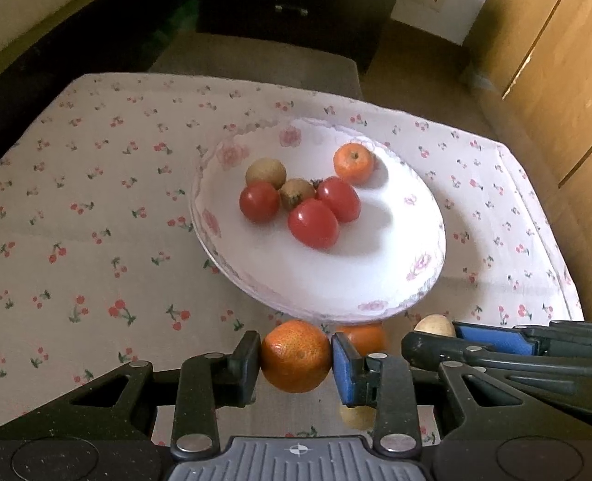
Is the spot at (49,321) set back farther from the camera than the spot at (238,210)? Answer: No
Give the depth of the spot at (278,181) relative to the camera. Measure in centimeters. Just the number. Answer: 25.2
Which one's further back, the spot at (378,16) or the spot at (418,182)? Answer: spot at (378,16)
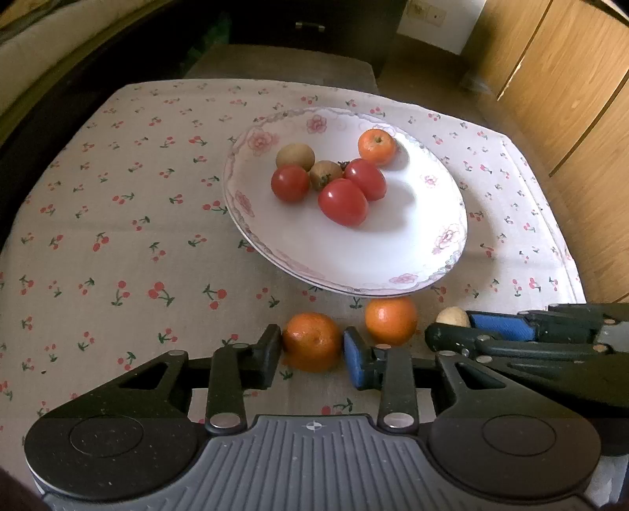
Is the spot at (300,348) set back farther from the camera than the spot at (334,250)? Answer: No
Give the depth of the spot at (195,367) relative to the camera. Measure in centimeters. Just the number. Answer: 9.1
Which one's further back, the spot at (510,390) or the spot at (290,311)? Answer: spot at (290,311)
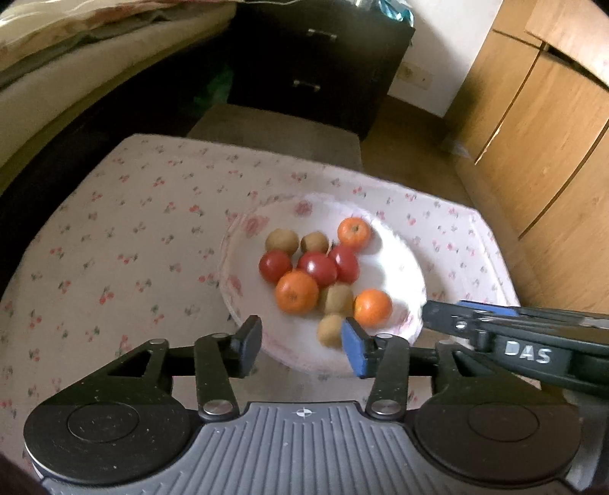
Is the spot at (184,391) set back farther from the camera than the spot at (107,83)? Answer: No
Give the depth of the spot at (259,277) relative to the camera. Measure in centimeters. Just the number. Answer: 24.1
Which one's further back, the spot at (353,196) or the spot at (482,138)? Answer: spot at (482,138)
